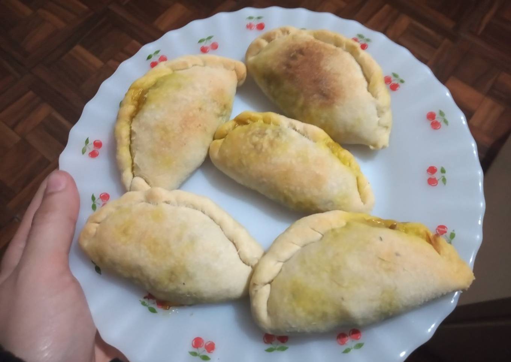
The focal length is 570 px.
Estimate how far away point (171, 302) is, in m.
0.36
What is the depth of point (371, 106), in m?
0.38
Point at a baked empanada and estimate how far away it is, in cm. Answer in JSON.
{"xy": [351, 272], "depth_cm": 33.3}
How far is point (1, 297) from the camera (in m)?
0.35
